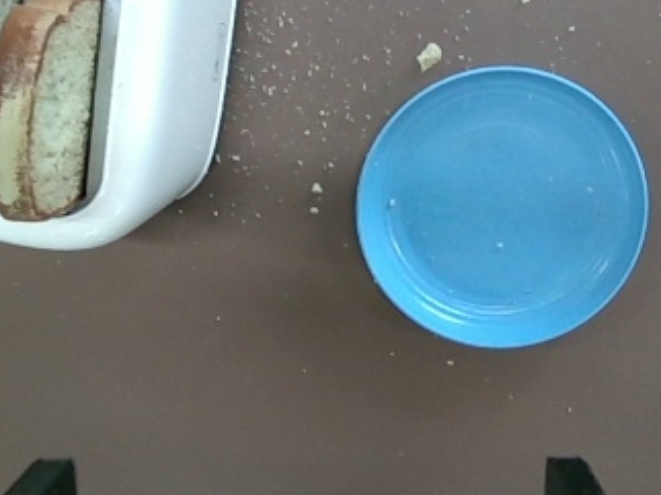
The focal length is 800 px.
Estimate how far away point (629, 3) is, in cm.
53.3
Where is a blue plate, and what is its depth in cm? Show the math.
Position in the image: (506, 187)
Endpoints: (358, 206), (647, 206)
Span in the image = 647 - 358 = 289 px
True span ≈ 19.7 cm
Distance from the camera = focal length * true span / span in the image = 800 * 19.7 / 289 = 54.5 cm
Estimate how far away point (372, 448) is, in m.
0.613
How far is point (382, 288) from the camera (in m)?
0.560
